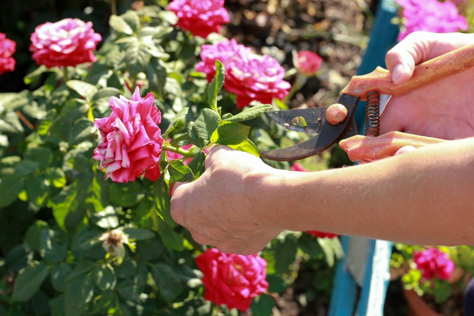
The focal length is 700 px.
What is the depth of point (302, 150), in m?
0.593
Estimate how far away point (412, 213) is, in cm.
43.8
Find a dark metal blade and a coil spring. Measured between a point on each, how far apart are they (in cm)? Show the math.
Dark metal blade: at (321, 138), depth ≈ 59.9 cm
Coil spring: at (372, 114), depth ≈ 59.1 cm
Difference in the image plane ≈ 4.7 cm
Depth difference = 59.9 - 59.1 = 0.8 cm
Straight-line distance = √(difference in the image plane² + depth difference²) = √(4.7² + 0.8²) = 4.8 cm
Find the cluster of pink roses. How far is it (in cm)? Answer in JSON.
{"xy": [245, 72], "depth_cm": 67.7}
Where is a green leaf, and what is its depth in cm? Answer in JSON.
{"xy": [162, 200], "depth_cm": 55.3}
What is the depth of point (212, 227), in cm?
53.4
